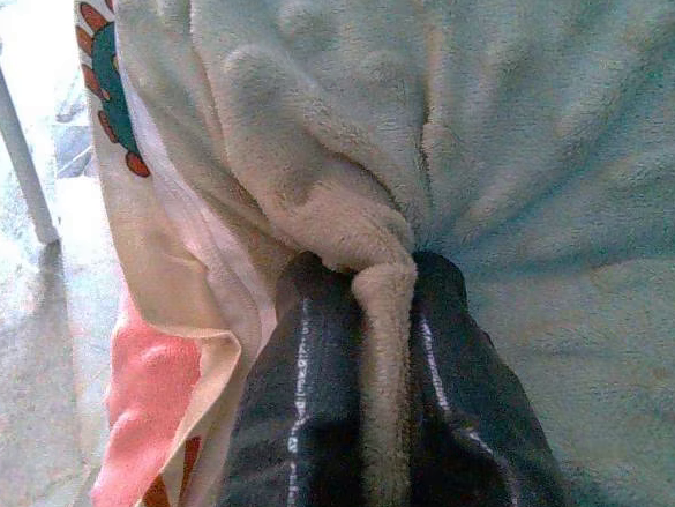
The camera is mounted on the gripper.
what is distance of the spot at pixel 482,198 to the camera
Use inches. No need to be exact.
4 inches
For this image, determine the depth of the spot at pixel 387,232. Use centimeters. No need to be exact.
7 centimeters
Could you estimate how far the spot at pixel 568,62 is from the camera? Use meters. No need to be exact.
0.08 meters
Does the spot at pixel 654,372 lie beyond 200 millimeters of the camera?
No
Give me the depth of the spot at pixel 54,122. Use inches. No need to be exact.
28 inches
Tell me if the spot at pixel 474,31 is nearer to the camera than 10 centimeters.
Yes
